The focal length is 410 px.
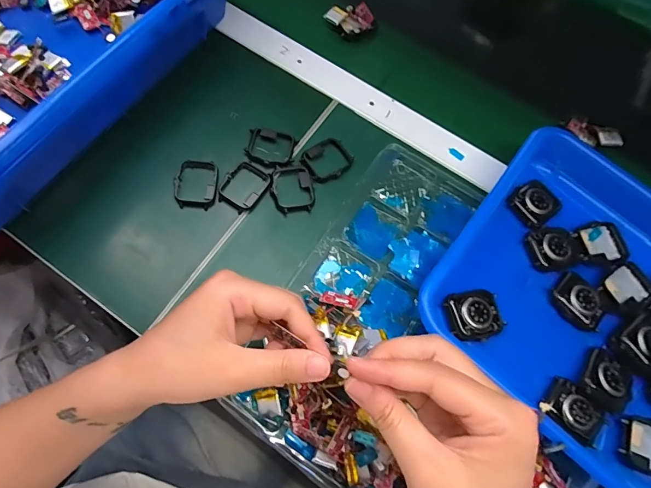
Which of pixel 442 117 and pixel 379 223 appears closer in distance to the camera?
pixel 379 223

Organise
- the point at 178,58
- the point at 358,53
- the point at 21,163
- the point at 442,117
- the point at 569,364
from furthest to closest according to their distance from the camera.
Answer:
the point at 442,117, the point at 358,53, the point at 178,58, the point at 569,364, the point at 21,163

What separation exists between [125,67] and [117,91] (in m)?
0.028

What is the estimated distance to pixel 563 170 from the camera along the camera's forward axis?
1.310 feet

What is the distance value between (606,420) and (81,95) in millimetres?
463

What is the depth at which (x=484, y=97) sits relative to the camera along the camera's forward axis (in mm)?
520

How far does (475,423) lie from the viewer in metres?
0.204

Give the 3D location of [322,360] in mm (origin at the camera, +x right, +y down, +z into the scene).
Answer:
(-3, 64, 225)

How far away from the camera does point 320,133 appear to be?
40.0 cm

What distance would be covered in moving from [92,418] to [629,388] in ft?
1.263

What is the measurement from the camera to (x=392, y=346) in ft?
0.752

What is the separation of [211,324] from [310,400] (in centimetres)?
11.6

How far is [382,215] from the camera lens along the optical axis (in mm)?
381

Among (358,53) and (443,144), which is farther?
(358,53)

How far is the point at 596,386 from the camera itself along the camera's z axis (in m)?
0.332

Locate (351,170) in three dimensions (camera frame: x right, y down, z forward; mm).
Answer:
(22, -70, 391)

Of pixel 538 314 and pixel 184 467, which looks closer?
pixel 538 314

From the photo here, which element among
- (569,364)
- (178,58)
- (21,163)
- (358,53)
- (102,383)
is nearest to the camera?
(102,383)

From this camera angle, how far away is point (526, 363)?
0.334m

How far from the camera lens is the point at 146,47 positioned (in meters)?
0.325

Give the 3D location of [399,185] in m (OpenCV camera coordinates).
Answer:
(0.066, -0.055, 0.394)

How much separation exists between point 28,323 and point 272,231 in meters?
0.590

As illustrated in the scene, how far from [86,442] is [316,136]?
31.3cm
